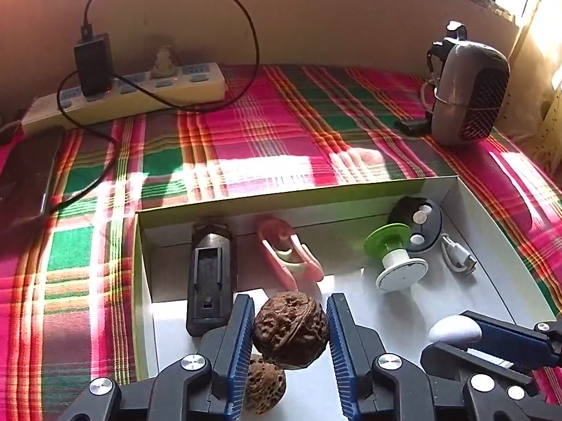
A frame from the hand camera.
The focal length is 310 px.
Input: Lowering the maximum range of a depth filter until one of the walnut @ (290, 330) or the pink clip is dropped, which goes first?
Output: The pink clip.
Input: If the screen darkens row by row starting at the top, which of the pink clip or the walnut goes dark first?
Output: The pink clip.
